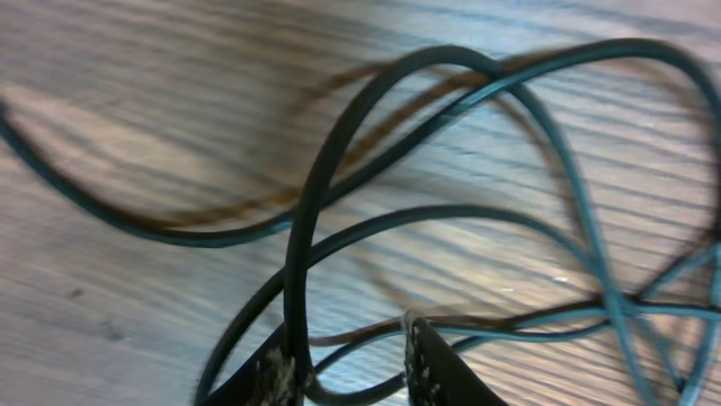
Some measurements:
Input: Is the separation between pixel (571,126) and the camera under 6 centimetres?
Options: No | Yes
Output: No
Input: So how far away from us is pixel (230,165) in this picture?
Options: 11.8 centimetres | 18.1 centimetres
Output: 11.8 centimetres
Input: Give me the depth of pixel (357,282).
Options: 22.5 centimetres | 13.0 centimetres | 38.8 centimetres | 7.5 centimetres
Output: 13.0 centimetres
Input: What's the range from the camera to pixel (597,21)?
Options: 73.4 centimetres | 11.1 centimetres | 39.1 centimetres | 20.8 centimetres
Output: 11.1 centimetres
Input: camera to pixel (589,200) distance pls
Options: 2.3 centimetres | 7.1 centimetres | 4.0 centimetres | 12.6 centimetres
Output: 12.6 centimetres
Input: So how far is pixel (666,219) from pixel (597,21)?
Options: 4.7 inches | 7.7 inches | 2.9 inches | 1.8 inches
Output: 2.9 inches
